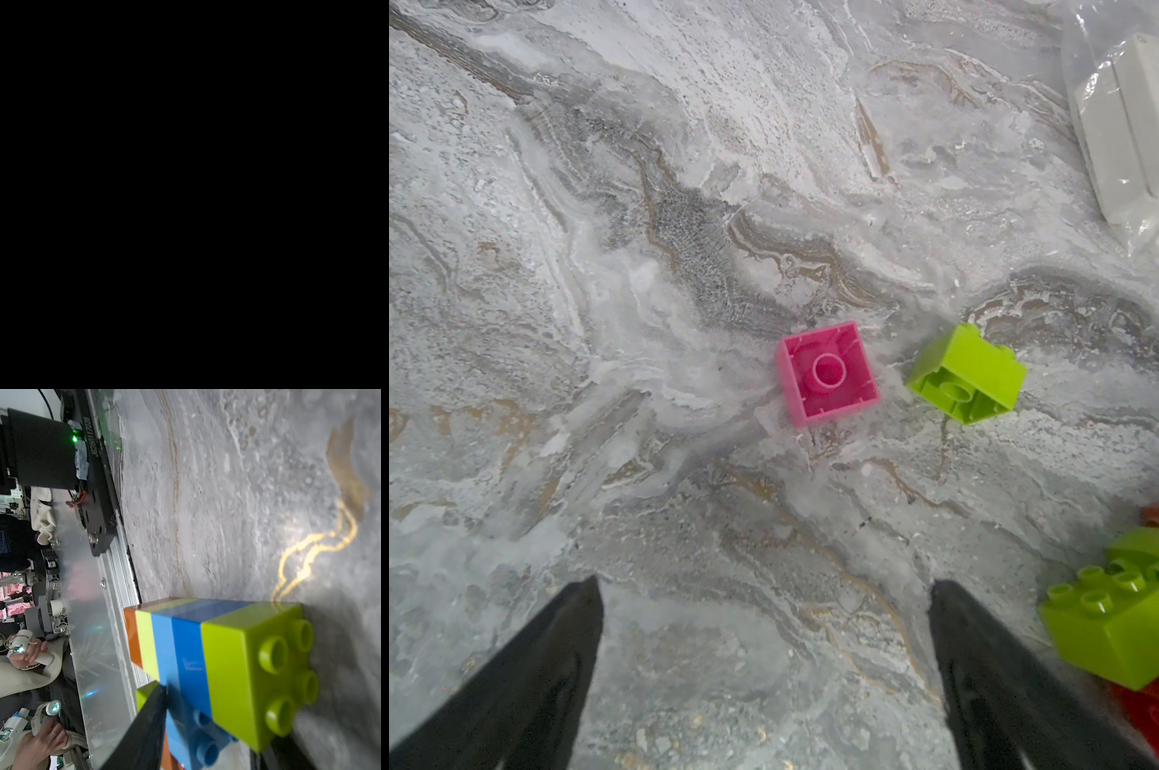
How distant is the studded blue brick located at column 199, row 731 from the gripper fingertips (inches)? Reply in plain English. Straight-line range from the fingertips to the studded blue brick located at column 199, row 731: 0.6 inches.
